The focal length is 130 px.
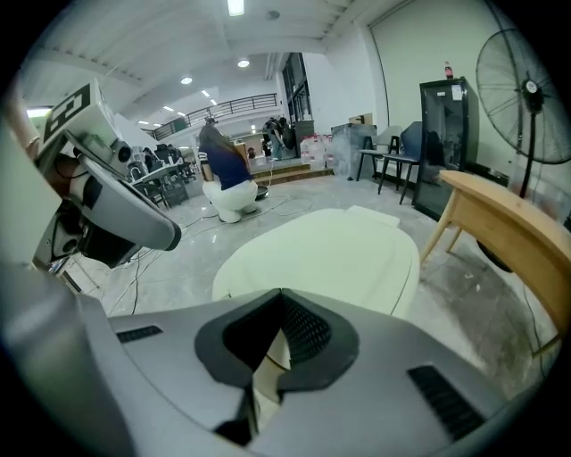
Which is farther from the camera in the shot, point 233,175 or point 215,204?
point 215,204

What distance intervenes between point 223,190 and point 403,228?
1368 mm

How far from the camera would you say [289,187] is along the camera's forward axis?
1871mm

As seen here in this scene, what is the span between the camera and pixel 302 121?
258.2cm

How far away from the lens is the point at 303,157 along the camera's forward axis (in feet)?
7.79

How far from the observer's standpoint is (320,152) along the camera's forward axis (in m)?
2.13

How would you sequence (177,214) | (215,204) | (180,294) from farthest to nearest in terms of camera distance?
(177,214) → (215,204) → (180,294)

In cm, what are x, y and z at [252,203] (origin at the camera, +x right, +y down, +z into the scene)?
(-27.2, -19.7, 115.5)

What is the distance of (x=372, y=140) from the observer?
58.93 inches

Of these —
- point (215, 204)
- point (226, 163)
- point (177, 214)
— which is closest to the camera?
point (226, 163)

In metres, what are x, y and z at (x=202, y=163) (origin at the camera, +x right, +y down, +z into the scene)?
(-0.670, -0.511, 0.961)

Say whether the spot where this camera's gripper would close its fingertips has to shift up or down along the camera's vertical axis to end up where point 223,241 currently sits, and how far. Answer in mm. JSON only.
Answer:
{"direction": "down", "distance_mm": 66}

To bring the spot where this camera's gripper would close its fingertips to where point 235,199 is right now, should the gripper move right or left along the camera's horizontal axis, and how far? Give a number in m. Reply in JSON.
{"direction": "left", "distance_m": 0.376}

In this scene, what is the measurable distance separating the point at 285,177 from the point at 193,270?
1899 millimetres

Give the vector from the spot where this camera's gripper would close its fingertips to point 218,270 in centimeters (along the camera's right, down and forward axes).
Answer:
(-36.8, 20.4, 60.8)

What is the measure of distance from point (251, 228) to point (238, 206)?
0.716 feet

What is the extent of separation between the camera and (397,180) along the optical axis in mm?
1320

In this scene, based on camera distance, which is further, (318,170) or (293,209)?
(318,170)

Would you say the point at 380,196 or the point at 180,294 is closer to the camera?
the point at 180,294

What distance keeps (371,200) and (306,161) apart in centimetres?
158.0

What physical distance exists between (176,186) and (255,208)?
2.30 meters

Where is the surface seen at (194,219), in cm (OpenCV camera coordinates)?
(-106.3, -7.7, 144.0)

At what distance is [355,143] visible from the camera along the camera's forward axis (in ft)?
5.06

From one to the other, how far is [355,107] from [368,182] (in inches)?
54.79

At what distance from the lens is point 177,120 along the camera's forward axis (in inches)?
176.45

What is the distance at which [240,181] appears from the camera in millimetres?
1010

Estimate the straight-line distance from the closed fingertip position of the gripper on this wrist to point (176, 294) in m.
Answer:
0.81
